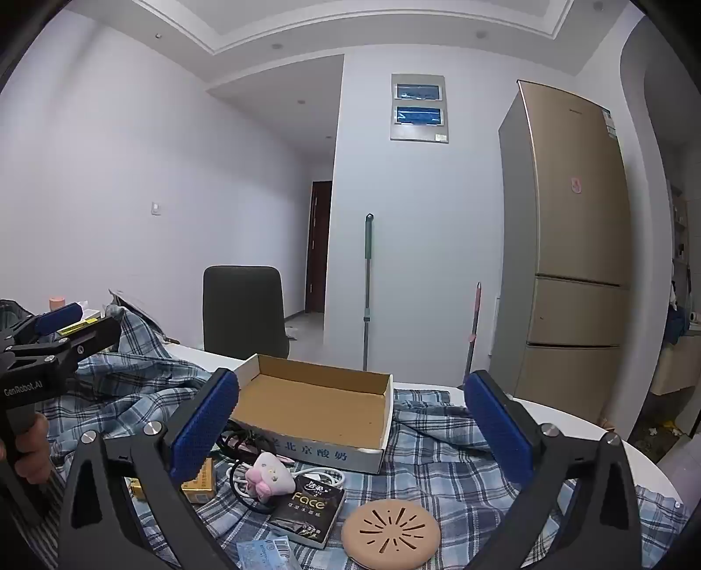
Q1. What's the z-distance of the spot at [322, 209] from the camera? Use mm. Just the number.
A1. 4235

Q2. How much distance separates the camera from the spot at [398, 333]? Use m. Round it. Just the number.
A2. 1.44

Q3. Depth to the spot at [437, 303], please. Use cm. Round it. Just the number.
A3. 137

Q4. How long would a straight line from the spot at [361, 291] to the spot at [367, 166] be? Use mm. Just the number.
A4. 706

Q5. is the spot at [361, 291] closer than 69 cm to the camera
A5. No

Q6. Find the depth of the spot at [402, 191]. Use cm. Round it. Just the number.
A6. 136

